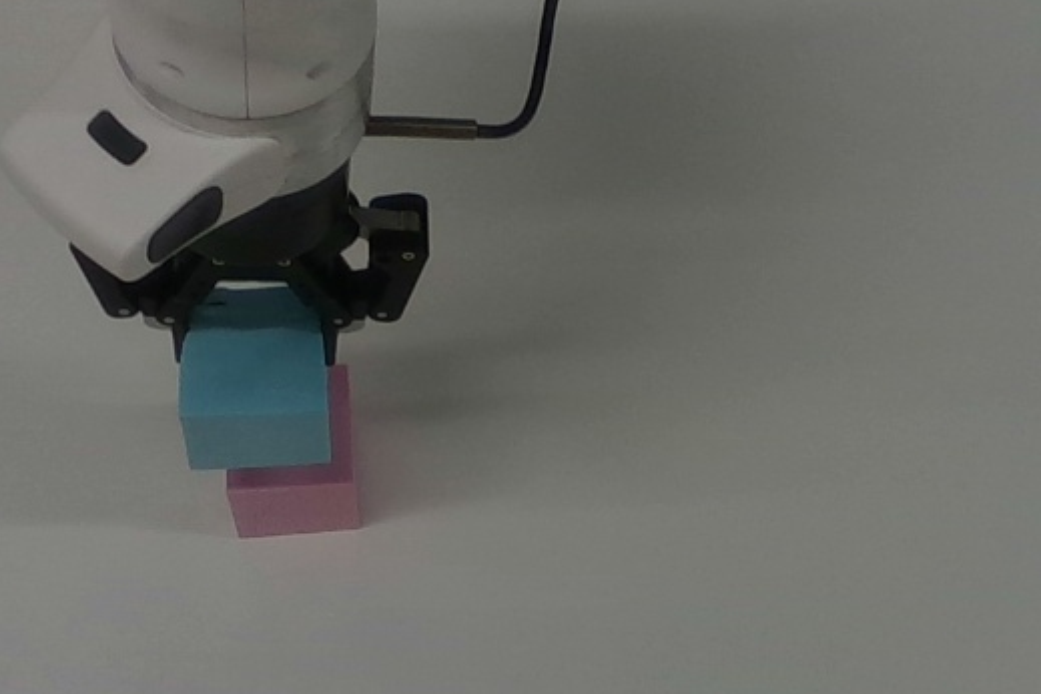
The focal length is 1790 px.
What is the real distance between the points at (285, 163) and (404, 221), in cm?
11.6
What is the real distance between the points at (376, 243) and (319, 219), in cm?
6.0
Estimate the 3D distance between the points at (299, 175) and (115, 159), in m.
0.063
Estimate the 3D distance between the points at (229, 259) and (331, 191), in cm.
4.6
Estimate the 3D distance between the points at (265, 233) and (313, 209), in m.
0.019
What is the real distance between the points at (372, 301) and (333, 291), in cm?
2.0
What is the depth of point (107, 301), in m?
0.728
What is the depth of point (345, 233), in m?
0.695
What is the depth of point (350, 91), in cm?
58.7
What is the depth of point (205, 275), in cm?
70.1
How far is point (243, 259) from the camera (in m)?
0.658
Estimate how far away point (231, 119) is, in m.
0.570
